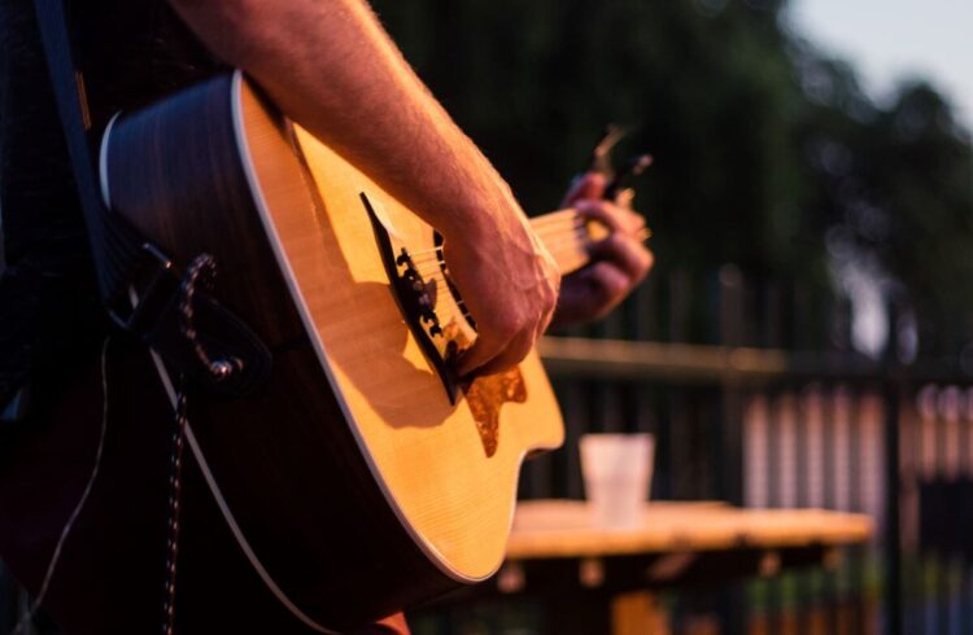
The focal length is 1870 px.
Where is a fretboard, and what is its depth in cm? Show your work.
Pixel: (566, 237)
Edges: (545, 214), (587, 263)
Apparent size = √((587 - 545)² + (263 - 214)²) = 65 px
Real size ≈ 6.0 cm
Distance from the camera = focal length × real size / apparent size = 1870 × 6.0 / 65 = 172.6 cm
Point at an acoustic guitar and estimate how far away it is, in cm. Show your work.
Pixel: (345, 360)
Edges: (201, 84), (450, 586)
Apparent size = √((450 - 201)² + (586 - 84)²) = 560 px
Real size ≈ 37.9 cm
Distance from the camera = focal length × real size / apparent size = 1870 × 37.9 / 560 = 126.6 cm
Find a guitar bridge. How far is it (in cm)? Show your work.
Pixel: (417, 306)
Edges: (362, 192), (456, 402)
Apparent size = √((456 - 362)² + (402 - 192)²) = 230 px
Real size ≈ 16.8 cm
Distance from the camera = focal length × real size / apparent size = 1870 × 16.8 / 230 = 136.6 cm
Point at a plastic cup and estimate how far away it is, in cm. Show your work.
Pixel: (616, 477)
Edges: (615, 528), (618, 434)
Apparent size = √((618 - 615)² + (528 - 434)²) = 94 px
Real size ≈ 10.7 cm
Distance from the camera = focal length × real size / apparent size = 1870 × 10.7 / 94 = 212.9 cm
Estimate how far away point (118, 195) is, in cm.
125.8
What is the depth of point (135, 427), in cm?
127.5
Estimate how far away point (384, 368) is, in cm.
129.8
